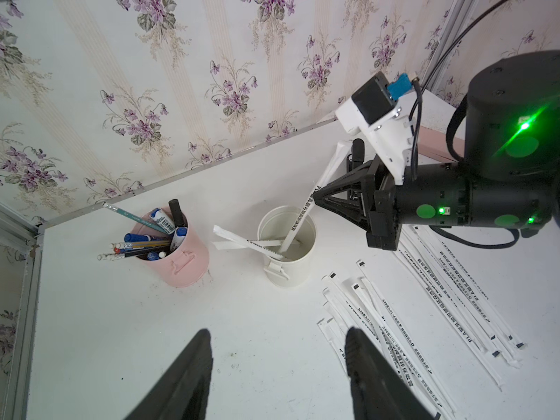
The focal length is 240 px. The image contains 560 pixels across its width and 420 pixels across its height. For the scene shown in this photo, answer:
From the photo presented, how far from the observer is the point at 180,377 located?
2.66 inches

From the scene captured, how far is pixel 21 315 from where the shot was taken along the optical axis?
0.47 metres

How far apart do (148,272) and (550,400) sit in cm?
66.3

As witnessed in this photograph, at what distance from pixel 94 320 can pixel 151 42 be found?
0.47 metres

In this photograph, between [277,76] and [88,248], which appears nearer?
[88,248]

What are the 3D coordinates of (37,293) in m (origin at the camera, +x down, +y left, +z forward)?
(0.147, 0.455, 0.452)

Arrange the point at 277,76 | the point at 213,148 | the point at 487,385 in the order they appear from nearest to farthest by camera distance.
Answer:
1. the point at 487,385
2. the point at 277,76
3. the point at 213,148

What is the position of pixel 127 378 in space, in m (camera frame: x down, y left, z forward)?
(0.242, 0.235, 0.370)

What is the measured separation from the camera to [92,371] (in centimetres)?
37.6

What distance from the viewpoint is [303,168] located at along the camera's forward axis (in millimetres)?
590

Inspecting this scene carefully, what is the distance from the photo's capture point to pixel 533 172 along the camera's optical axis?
0.16 m

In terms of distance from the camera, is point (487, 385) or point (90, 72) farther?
point (90, 72)

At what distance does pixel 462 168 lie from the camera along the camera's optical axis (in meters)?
0.20

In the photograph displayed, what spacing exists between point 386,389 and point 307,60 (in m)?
0.64

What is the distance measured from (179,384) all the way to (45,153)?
606 millimetres

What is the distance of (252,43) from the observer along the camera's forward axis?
0.50 metres

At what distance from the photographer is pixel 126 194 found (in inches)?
23.44
